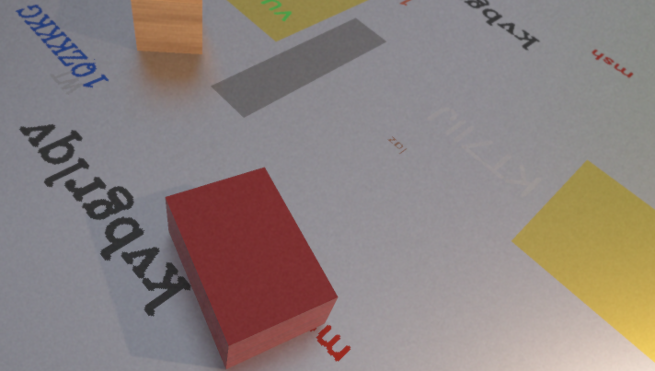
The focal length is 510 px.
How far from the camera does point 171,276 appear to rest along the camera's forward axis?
219 millimetres

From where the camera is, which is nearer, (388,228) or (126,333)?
(126,333)

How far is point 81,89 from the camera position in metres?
0.271

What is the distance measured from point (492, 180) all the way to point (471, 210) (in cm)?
2.8

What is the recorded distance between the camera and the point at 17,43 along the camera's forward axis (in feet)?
0.924

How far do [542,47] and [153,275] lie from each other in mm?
320

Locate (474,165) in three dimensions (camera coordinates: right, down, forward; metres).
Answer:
(0.085, -0.012, 0.295)

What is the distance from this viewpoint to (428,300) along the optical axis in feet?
0.778

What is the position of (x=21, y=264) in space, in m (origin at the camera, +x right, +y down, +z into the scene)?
(-0.128, 0.033, 0.210)

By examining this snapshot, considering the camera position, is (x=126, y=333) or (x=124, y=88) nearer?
(x=126, y=333)

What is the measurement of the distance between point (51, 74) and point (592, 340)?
0.308m

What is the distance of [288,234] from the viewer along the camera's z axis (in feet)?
0.692

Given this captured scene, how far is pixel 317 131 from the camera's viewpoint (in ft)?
0.941

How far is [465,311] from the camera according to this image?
23.7 cm

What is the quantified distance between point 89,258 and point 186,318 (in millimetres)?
51

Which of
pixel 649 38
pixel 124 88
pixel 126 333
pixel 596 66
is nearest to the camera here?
pixel 126 333

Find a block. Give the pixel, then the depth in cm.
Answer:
(247, 264), 19.9 cm

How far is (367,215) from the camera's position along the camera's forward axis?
25.9 cm
